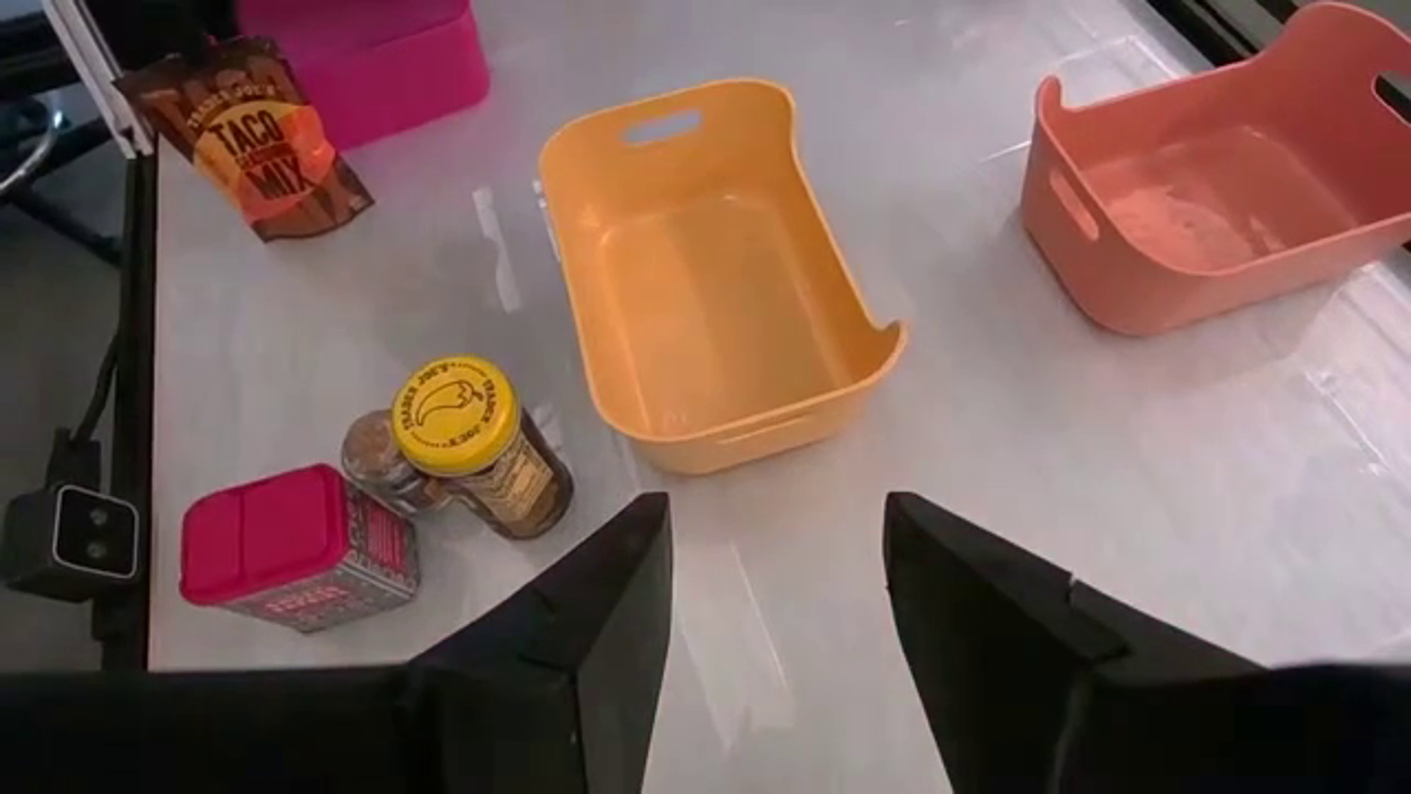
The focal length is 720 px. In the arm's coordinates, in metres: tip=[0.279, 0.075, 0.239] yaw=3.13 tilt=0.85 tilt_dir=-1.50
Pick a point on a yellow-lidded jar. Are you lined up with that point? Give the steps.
Yellow-lidded jar: pixel (468, 433)
Going straight down, the gripper lands at: (792, 690)
Gap right in the picture ≈ -0.121 m
Gap up in the picture ≈ 0.083 m
Picture right, in the arm's axes = (cos(yaw), sin(yaw)) = (cos(3.13), sin(3.13)) = (-1.000, 0.012)
Picture up, in the arm's axes = (-sin(yaw), cos(yaw)) = (-0.012, -1.000)
Move = gap right · picture right + gap up · picture up = -0.121 · (-1.000, 0.012) + 0.083 · (-0.012, -1.000) = (0.120, -0.084) m
Goal = tip + move = (0.279, 0.075) + (0.120, -0.084) = (0.399, -0.009) m
Distance to move = √(0.120² + (-0.084)²) = 0.146 m
Lined up (within 0.02 m)? 0.146 ≥ 0.02, so no
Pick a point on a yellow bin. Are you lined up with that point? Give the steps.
Yellow bin: pixel (737, 351)
Going straight down, the gripper lands at: (792, 690)
Gap right in the picture ≈ -0.022 m
Gap up in the picture ≈ 0.179 m
Picture right, in the arm's axes = (cos(yaw), sin(yaw)) = (cos(3.13), sin(3.13)) = (-1.000, 0.012)
Picture up, in the arm's axes = (-sin(yaw), cos(yaw)) = (-0.012, -1.000)
Move = gap right · picture right + gap up · picture up = -0.022 · (-1.000, 0.012) + 0.179 · (-0.012, -1.000) = (0.020, -0.179) m
Goal = tip + move = (0.279, 0.075) + (0.020, -0.179) = (0.299, -0.104) m
Distance to move = √(0.020² + (-0.179)²) = 0.180 m
Lined up (within 0.02 m)? 0.180 ≥ 0.02, so no
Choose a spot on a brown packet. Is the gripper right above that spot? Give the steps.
Brown packet: pixel (228, 106)
Going straight down, the gripper lands at: (792, 690)
Gap right in the picture ≈ -0.296 m
Gap up in the picture ≈ 0.293 m
Picture right, in the arm's axes = (cos(yaw), sin(yaw)) = (cos(3.13), sin(3.13)) = (-1.000, 0.012)
Picture up, in the arm's axes = (-sin(yaw), cos(yaw)) = (-0.012, -1.000)
Move = gap right · picture right + gap up · picture up = -0.296 · (-1.000, 0.012) + 0.293 · (-0.012, -1.000) = (0.292, -0.297) m
Goal = tip + move = (0.279, 0.075) + (0.292, -0.297) = (0.571, -0.222) m
Distance to move = √(0.292² + (-0.297)²) = 0.417 m
Lined up (within 0.02 m)? 0.417 ≥ 0.02, so no
